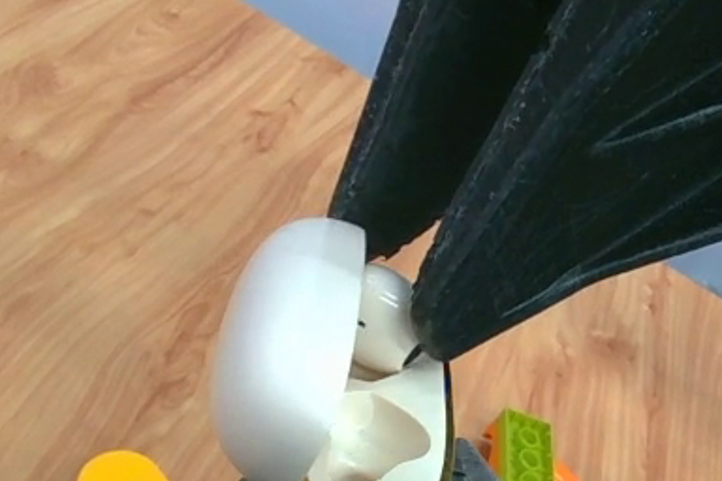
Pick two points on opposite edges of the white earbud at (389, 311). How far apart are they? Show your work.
True span ≈ 1.6 cm
Opposite edges: (382, 375), (394, 272)
Span in pixels = √((394 − 382)² + (375 − 272)²) = 104 px
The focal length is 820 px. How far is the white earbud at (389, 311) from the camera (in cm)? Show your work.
Depth = focal length × true span ÷ span in pixels = 820 × 1.6 ÷ 104 = 12.6 cm
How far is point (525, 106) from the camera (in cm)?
10.3
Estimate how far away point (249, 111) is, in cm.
62.2
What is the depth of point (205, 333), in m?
0.468
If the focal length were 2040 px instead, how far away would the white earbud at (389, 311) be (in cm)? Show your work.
Depth = focal length × true span ÷ span in pixels = 2040 × 1.6 ÷ 104 = 31.4 cm
